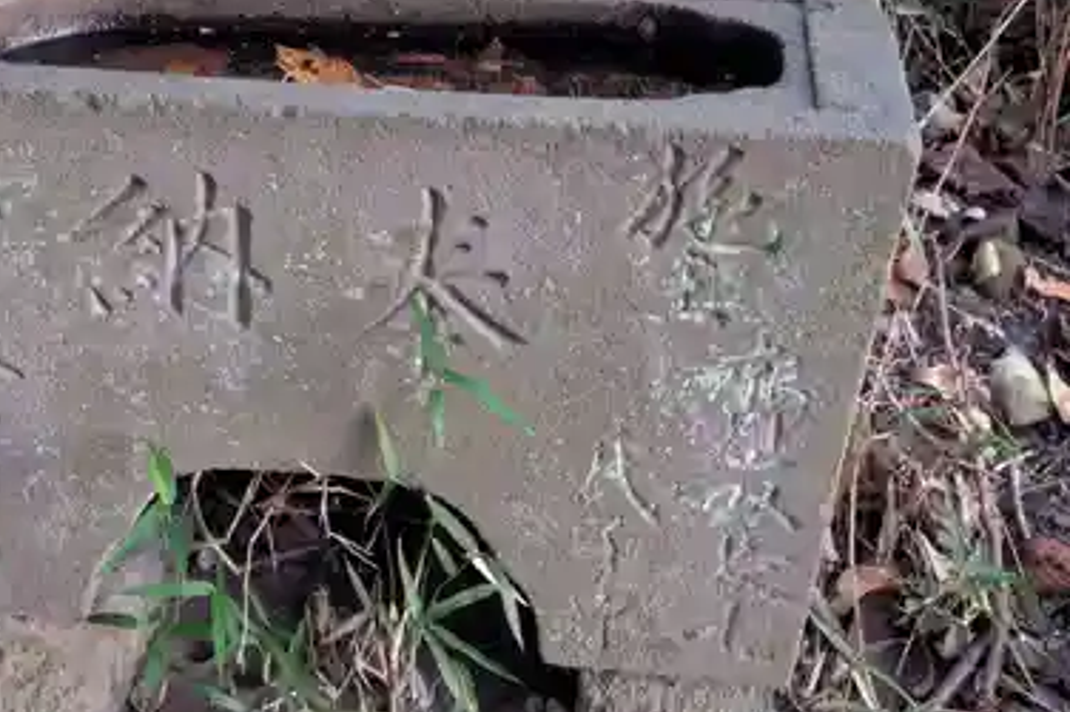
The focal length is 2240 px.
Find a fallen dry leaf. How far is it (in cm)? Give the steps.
Pixel: (317, 66)
Opposite edges: (274, 55), (365, 81)
Size in the image = sqrt((365 - 274)^2 + (81 - 55)^2) = 95 px
Actual size: about 6.3 cm
Distance from the camera = focal length * actual size / size in the image = 2240 * 6.3 / 95 = 148.5 cm
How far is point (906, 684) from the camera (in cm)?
158.4
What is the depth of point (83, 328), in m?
1.323
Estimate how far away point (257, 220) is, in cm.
127.8
